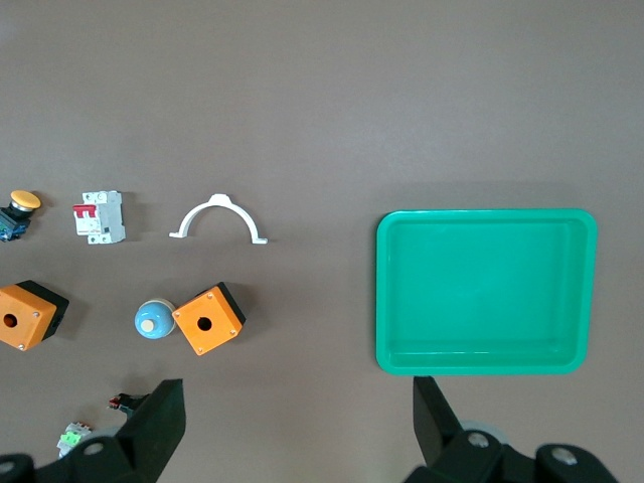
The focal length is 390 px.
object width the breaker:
2.6 inches
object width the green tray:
13.0 inches
